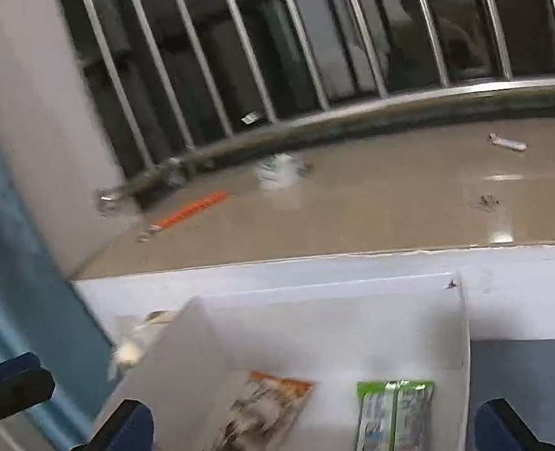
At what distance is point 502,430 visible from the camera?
7.6cm

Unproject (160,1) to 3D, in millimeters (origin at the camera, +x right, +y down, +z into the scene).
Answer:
(-302, -582, 849)

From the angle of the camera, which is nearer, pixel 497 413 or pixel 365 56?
pixel 497 413

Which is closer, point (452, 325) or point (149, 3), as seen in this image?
point (452, 325)

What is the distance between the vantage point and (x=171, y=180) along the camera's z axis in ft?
3.622

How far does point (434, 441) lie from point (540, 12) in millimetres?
745

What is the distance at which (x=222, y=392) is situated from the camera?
0.413 m

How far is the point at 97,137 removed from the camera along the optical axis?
855 mm

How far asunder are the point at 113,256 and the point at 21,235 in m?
0.191

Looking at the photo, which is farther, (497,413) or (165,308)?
(165,308)

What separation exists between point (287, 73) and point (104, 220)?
0.524 meters

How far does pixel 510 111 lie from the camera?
0.704 meters

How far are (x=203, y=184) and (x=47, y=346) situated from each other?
1.799 ft

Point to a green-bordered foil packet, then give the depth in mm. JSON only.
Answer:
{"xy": [393, 441], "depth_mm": 284}

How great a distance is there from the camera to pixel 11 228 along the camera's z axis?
0.577 meters

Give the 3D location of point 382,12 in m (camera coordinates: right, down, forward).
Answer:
(0.195, -0.432, 0.672)

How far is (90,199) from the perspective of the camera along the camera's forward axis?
818 millimetres

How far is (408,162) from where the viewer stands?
0.614 m
